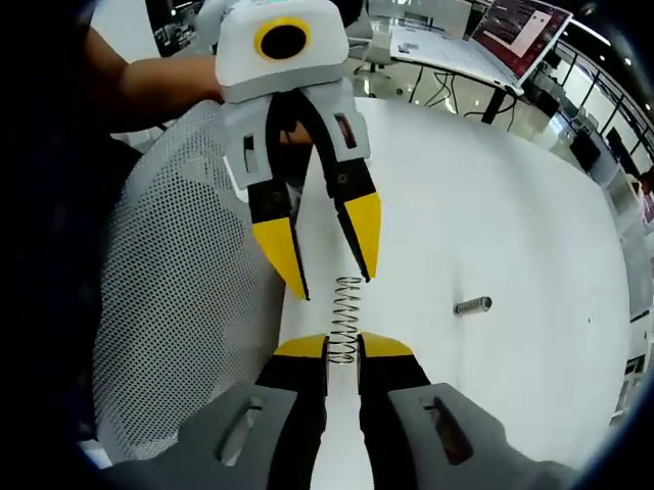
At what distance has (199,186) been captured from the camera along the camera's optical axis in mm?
159

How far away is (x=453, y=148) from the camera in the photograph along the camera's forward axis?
329mm

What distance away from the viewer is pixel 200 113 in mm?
137

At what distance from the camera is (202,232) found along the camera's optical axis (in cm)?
16.8

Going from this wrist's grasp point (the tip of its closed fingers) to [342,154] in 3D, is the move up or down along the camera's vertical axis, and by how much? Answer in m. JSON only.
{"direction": "up", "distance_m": 0.110}

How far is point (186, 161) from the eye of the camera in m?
0.14

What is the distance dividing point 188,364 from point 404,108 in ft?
1.77

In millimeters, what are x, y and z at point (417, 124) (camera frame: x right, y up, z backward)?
(159, 228, -356)

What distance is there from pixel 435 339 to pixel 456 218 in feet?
0.53

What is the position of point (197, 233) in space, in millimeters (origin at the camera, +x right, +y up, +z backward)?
(-121, 7, -164)

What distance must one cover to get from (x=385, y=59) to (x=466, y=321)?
2.07 metres

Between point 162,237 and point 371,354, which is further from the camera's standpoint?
point 162,237

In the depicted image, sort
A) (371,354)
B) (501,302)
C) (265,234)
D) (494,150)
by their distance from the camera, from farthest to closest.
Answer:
(494,150)
(501,302)
(265,234)
(371,354)

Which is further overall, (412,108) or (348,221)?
(412,108)

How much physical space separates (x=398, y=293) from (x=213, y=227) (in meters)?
0.20

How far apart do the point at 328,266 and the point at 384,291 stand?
67mm

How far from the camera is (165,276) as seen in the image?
0.13 m

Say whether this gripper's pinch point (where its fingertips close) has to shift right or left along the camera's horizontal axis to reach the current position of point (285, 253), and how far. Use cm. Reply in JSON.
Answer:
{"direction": "left", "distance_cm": 3.0}

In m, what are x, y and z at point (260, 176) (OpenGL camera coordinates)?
(-0.040, 0.035, -0.108)

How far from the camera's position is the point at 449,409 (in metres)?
0.04

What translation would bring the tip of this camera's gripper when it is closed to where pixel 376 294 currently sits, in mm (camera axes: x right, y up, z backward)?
(40, 5, -100)

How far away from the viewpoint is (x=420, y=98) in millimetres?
1761

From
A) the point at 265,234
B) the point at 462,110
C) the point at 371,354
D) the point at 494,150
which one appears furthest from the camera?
the point at 462,110

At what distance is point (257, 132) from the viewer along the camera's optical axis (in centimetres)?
10.6

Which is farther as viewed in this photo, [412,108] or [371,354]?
[412,108]

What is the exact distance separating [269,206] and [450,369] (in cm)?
24.0

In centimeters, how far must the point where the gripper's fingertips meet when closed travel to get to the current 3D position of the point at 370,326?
9.5
